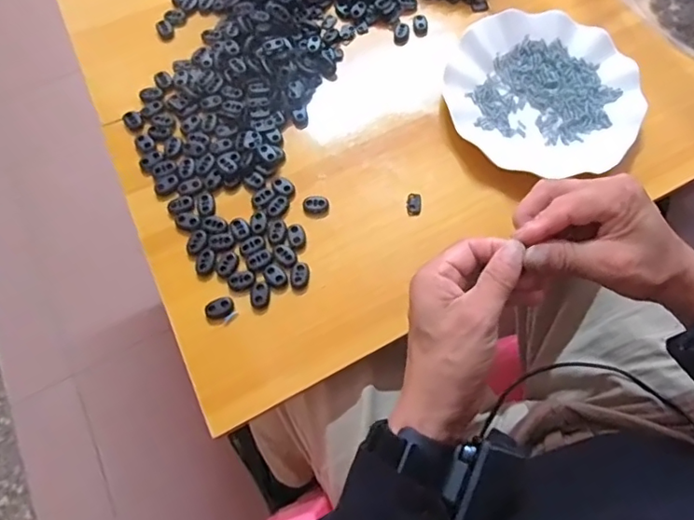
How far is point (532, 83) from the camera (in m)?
0.503
